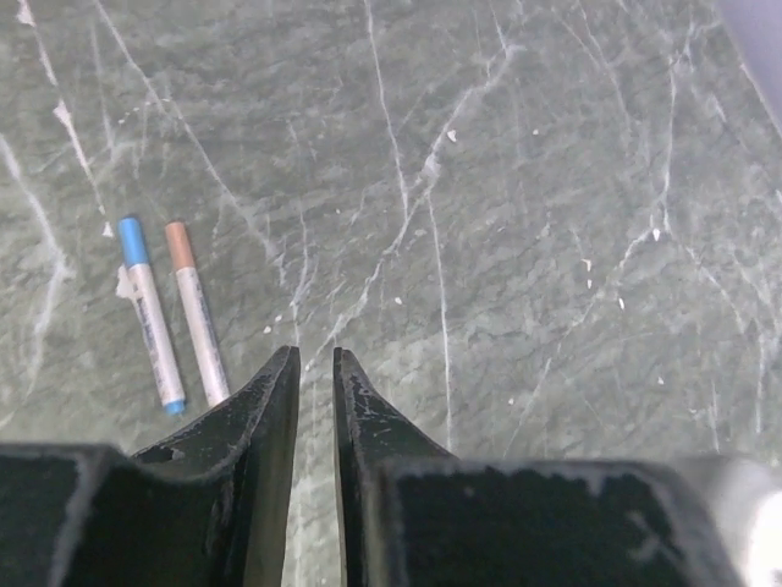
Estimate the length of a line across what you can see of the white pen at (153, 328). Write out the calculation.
Actual span ≈ 12.3 cm
Endpoints: (125, 218), (176, 413)
Apparent span = √((176 - 125)² + (413 - 218)²) = 202 px
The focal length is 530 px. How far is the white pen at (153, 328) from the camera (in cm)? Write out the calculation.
Depth = focal length × actual span / apparent span = 530 × 12.3 / 202 = 32.3 cm
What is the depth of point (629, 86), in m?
0.465
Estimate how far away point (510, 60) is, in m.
0.437
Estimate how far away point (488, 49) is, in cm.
43.4
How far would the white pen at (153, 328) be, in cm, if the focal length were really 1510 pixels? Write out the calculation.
Depth = focal length × actual span / apparent span = 1510 × 12.3 / 202 = 91.9 cm
